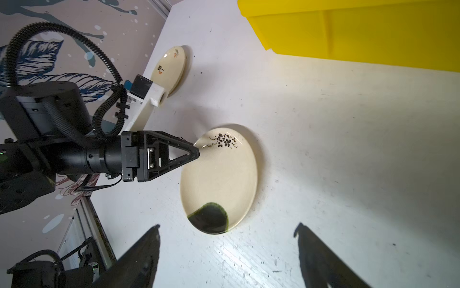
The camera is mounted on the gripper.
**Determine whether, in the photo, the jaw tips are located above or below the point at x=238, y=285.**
Above

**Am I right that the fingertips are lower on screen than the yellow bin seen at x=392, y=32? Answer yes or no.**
Yes

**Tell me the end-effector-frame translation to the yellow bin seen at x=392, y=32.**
14.5 centimetres right, 10.5 centimetres up, 10.9 centimetres forward

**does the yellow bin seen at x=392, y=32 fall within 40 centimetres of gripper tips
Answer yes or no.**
Yes

